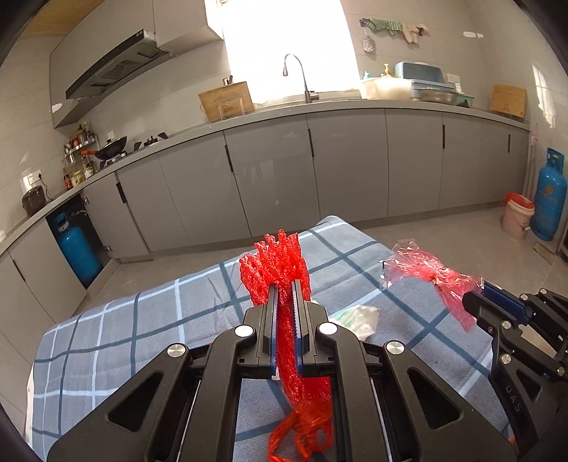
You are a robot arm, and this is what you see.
Give me the depth of point column 224, row 159. In centimetres, please. Tell me briefly.
Answer:
Looks like 108.9 centimeters.
Is point column 311, row 121 more distant from the camera than 50 centimeters?
Answer:
yes
Find the distance between point column 151, row 189 and the camera. In centimetres, please. Tell me briefly.
Answer:
Estimated at 117.9 centimeters.
Point column 151, row 189 to point column 348, row 321, how far, in centimetres? Tell me briefly.
Answer:
Around 135.0 centimeters.
Which is farther from the spot the photo was taken from, point column 169, row 105 or point column 438, row 149? Tell me briefly.
Answer:
Point column 169, row 105 is the farther one.
the depth at point column 348, row 321, in centimetres? Tell me briefly.
Answer:
About 23.1 centimeters.
Camera-to-point column 135, row 284 range, in centimetres? Tell me briefly.
Answer:
Maybe 126.7 centimeters.
